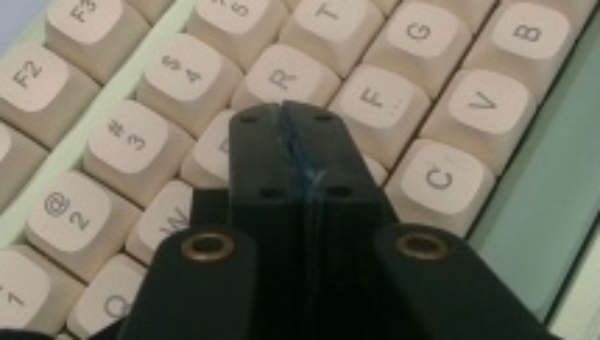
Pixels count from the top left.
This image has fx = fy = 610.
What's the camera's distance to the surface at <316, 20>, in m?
0.13 metres
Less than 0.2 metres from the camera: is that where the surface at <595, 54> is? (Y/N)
Y
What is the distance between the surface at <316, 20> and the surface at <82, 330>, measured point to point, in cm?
8 centimetres
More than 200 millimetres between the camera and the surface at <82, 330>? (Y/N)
N
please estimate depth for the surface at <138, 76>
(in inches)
5 inches
